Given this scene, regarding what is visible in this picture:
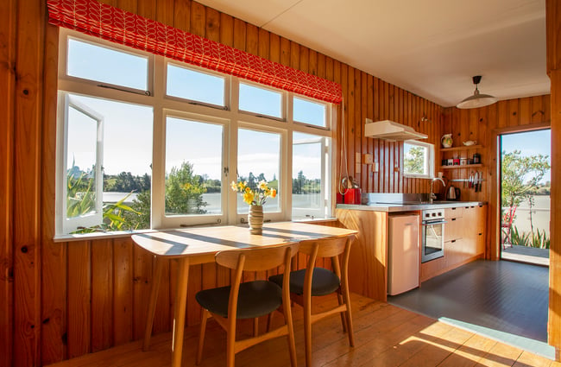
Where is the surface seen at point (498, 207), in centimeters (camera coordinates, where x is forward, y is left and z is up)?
(466, -354, -39)

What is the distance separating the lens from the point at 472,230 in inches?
170

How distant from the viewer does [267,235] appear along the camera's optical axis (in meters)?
2.02

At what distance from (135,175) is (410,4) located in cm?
255

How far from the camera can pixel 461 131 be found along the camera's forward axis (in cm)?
504

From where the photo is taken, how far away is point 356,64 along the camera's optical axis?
3457 mm

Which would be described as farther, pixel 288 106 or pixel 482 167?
pixel 482 167

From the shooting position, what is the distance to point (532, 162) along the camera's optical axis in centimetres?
448

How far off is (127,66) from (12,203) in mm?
1143

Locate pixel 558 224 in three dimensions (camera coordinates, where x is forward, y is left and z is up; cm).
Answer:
(186, -180, -26)

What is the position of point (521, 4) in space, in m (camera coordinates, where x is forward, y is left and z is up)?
(2.31, -1.94, 1.44)

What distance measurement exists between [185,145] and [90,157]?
2.17 feet

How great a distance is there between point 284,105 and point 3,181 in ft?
7.34

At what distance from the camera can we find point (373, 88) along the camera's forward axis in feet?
12.5

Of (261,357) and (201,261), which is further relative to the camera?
(261,357)

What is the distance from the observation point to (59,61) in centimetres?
182

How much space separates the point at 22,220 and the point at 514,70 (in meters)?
4.98

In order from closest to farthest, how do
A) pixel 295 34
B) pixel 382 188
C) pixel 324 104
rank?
pixel 295 34, pixel 324 104, pixel 382 188

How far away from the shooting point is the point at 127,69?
2.08 metres

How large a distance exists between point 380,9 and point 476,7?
78 centimetres

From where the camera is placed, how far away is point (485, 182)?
4773 millimetres

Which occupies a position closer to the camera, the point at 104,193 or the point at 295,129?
the point at 104,193

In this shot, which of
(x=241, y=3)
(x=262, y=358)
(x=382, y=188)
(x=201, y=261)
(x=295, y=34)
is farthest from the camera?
(x=382, y=188)
